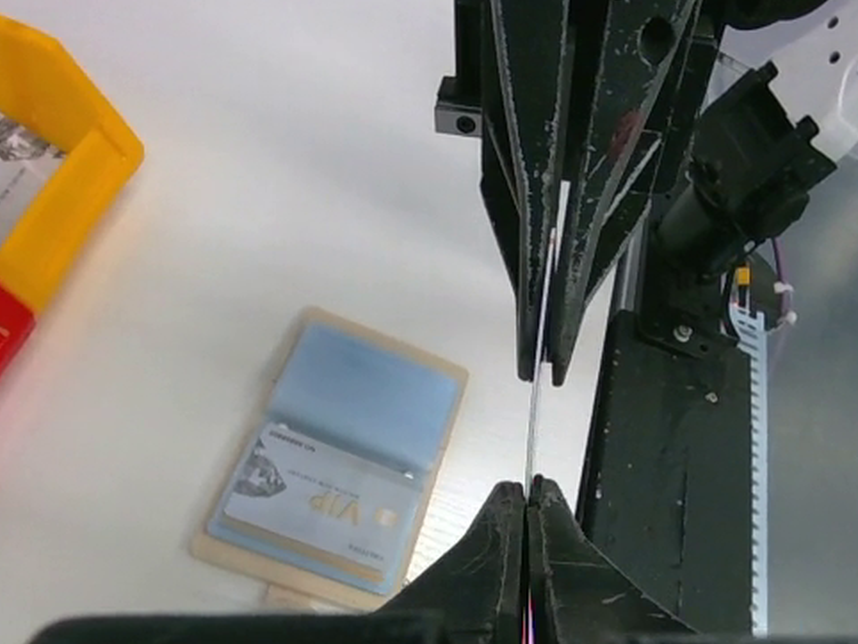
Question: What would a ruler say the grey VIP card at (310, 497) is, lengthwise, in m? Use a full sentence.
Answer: In the real world, the longest dimension of the grey VIP card at (310, 497) is about 0.095 m.

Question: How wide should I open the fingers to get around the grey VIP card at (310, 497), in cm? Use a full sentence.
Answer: Measured across, the grey VIP card at (310, 497) comes to 5.7 cm.

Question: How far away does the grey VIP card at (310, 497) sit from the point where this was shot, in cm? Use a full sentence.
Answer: The camera is separated from the grey VIP card at (310, 497) by 35.8 cm.

